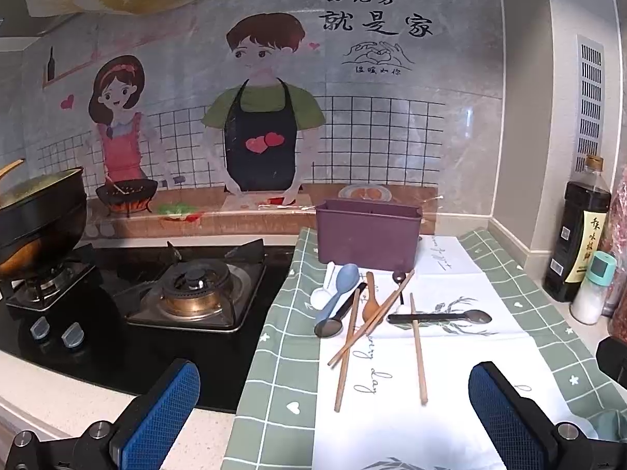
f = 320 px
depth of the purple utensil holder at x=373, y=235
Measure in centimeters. 55.2 cm from the camera.
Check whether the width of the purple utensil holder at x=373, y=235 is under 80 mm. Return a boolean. False
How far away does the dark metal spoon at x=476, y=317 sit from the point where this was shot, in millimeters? It's about 440 mm away.
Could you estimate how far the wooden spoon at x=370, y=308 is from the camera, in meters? Maybe 0.469 m.
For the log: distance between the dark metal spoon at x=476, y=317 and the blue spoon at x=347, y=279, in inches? That's roughly 8.7 in.
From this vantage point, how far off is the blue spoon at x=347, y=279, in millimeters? 534 mm, roughly.
